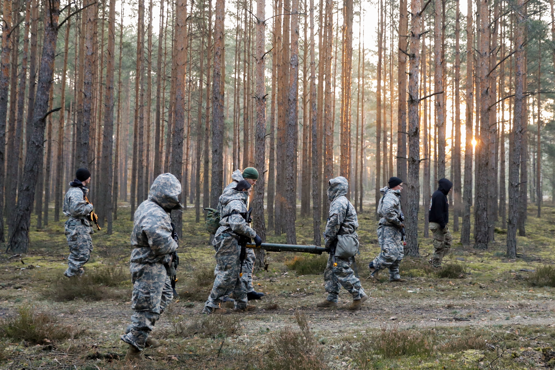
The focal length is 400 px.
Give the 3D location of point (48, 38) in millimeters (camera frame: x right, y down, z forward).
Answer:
(-6574, -4215, 11438)

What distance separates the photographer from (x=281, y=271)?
10.6 m

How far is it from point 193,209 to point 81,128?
1677 cm

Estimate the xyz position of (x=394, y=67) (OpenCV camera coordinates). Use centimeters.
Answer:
(922, -922, 3141)

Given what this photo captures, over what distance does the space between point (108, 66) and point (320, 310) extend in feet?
49.7

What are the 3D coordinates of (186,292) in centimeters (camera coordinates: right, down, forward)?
(-178, 211, 780)

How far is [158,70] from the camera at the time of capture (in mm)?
20812

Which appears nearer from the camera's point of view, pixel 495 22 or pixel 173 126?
pixel 495 22

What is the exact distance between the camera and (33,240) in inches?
575

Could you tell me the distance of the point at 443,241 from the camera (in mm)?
10391

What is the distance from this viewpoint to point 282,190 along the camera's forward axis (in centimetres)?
1914

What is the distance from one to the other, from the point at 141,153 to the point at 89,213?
13.1 m

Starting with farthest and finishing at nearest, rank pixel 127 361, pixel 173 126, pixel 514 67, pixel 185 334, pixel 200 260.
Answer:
pixel 514 67 → pixel 173 126 → pixel 200 260 → pixel 185 334 → pixel 127 361

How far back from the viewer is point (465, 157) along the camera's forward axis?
17.0m

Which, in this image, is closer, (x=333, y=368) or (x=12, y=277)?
(x=333, y=368)

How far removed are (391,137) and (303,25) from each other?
883 cm

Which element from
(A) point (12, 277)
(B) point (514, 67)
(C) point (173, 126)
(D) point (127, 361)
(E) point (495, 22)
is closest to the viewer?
(D) point (127, 361)

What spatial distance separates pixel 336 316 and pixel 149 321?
3.23 meters

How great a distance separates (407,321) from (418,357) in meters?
1.84

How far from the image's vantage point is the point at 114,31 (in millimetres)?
19766

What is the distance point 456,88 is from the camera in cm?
1861

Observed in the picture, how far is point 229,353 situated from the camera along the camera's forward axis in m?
4.46

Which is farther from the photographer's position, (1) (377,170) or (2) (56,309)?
(1) (377,170)
